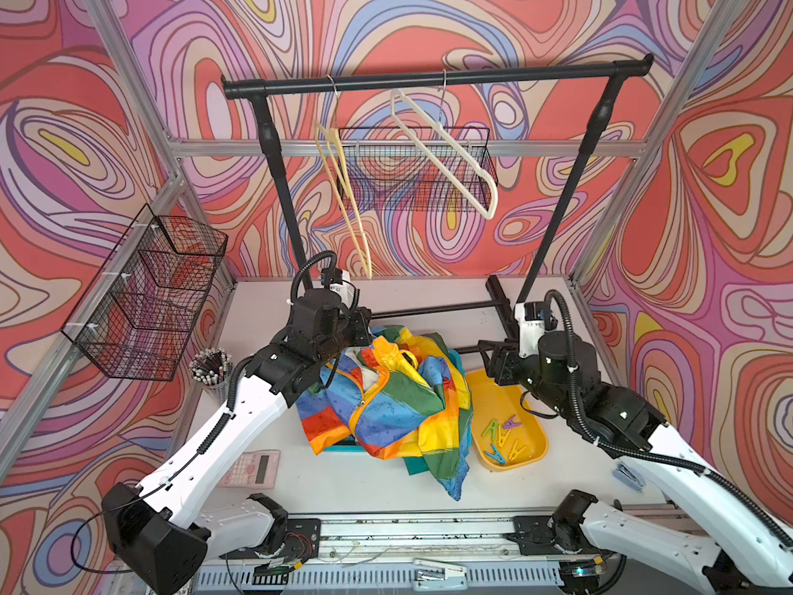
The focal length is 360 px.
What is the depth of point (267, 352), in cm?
53.4
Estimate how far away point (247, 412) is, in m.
0.462
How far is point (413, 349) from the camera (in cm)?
84.0
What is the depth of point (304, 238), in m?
1.147
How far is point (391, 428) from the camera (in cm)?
68.8
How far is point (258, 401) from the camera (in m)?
0.471
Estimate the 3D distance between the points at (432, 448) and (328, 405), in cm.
22.6
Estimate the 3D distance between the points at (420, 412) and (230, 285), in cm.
89.2
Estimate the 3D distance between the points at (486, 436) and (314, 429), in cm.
41.4
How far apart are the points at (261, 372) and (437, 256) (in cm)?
82.8
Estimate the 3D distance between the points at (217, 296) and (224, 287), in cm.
5.5
